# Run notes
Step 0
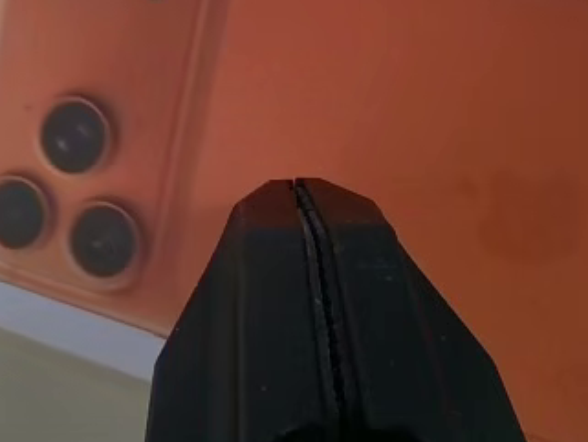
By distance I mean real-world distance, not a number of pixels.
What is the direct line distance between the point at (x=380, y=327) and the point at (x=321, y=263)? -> ~9 millimetres
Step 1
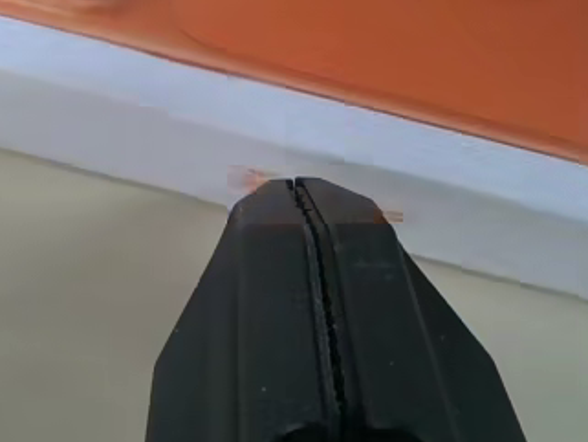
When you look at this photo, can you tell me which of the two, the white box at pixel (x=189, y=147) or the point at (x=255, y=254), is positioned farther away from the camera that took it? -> The white box at pixel (x=189, y=147)
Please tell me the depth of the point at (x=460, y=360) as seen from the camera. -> ~68 millimetres
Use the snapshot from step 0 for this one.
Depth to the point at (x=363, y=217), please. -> ~81 millimetres
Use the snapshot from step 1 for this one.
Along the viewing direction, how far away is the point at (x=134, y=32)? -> ~98 millimetres
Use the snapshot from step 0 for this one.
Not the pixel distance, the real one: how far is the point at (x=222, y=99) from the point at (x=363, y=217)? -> ~49 millimetres
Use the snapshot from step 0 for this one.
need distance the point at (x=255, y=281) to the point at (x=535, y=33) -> ~66 millimetres
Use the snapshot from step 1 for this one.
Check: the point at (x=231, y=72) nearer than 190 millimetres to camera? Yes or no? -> Yes
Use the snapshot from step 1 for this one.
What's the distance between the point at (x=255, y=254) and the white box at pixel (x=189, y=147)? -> ~34 millimetres
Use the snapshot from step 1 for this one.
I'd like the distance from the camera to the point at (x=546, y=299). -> ~122 millimetres
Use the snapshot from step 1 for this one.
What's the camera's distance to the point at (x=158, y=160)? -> ~108 millimetres
